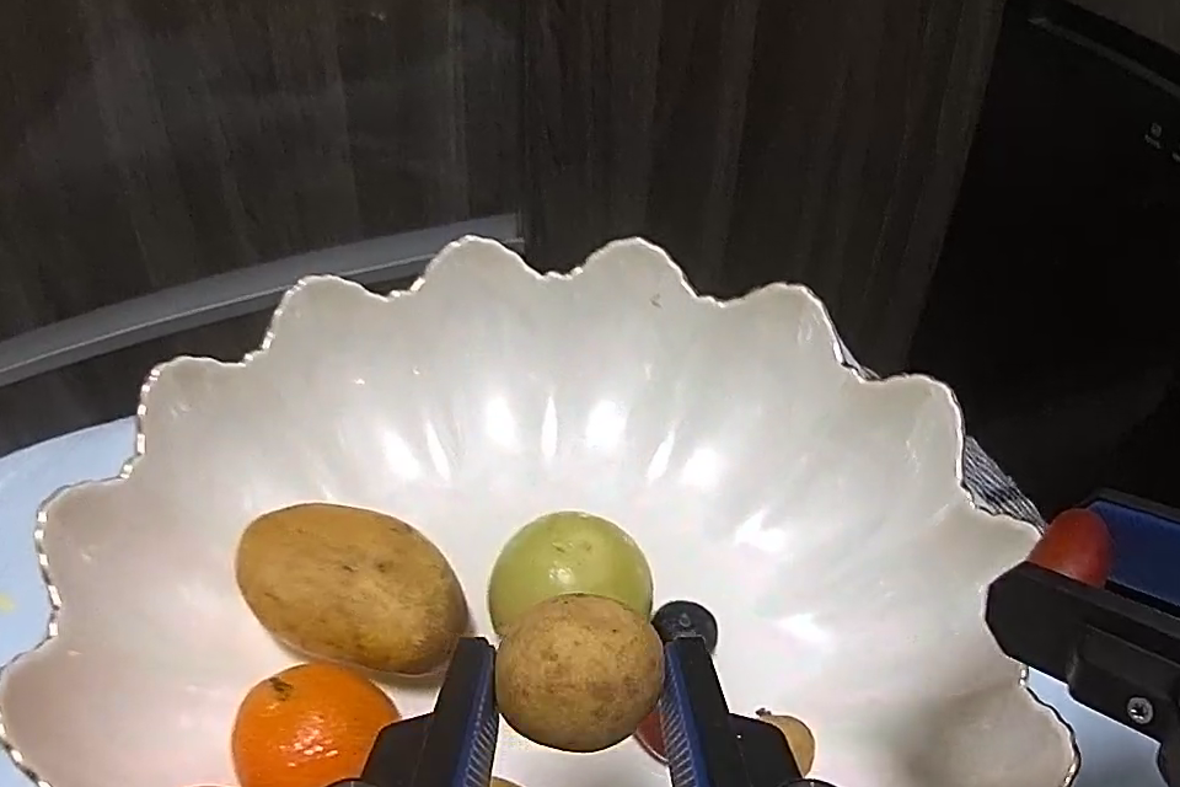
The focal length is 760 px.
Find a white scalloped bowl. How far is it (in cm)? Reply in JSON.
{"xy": [711, 418], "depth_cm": 26.8}
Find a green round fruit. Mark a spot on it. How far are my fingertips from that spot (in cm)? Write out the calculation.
Where the fingertips would meet: pixel (576, 665), depth ≈ 13.1 cm
Green round fruit: pixel (574, 555), depth ≈ 20.2 cm
Ahead = object depth - fingertip depth = 20.2 - 13.1 = 7.1 cm
Right of the fingertips ≈ -0.1 cm
Down from the fingertips ≈ -1.1 cm
Straight-line distance = √(ahead² + right² + down²) = √(7.1² + (-0.1)² + (-1.1)²) = 7.2 cm
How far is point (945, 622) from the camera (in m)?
0.20
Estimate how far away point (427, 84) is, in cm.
43.7
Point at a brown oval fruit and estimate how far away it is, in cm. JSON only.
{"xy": [348, 584], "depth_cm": 20.4}
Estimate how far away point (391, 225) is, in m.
0.50
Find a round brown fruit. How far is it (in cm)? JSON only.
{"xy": [577, 672], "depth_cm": 10.7}
